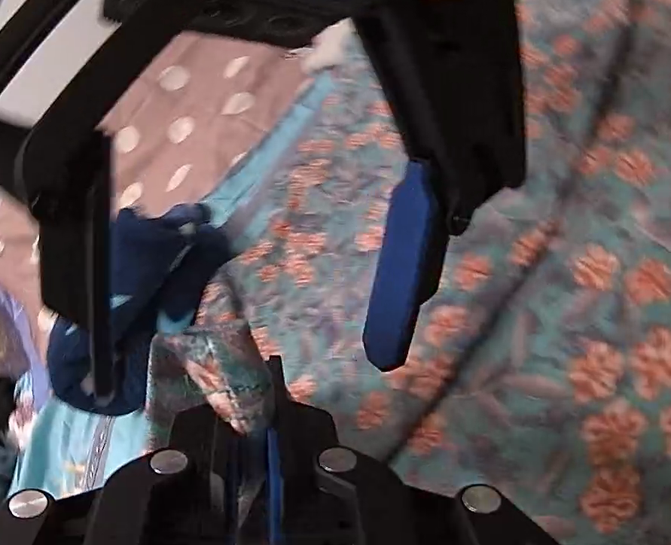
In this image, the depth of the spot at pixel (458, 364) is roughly 18.3 centimetres.
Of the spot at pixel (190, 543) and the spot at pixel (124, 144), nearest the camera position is the spot at pixel (190, 543).
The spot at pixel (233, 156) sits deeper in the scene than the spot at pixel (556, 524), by 72.2 centimetres.
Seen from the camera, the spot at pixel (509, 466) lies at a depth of 14.0 centimetres.
